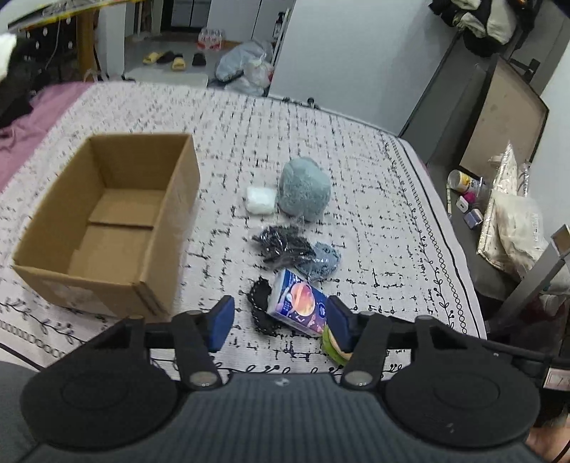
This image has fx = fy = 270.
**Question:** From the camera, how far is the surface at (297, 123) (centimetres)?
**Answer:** ~55.8 cm

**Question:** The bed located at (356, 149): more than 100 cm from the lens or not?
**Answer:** No

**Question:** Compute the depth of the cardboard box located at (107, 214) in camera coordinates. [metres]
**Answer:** ~0.296 m

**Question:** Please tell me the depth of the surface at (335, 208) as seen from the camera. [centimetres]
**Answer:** ~42.2 cm

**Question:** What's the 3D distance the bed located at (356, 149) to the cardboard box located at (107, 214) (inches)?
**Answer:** ~19.7 in

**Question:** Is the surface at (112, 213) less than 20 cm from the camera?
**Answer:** No

